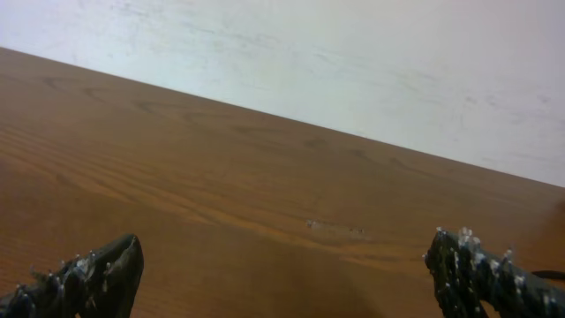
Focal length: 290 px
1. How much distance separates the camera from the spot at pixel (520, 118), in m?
0.561
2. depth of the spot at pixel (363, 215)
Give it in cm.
38.6
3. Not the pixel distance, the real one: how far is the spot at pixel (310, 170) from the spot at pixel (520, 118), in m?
0.451
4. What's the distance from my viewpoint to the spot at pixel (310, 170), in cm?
45.5
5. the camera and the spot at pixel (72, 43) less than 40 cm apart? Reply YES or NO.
NO
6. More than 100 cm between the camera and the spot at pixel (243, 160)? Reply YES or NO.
NO
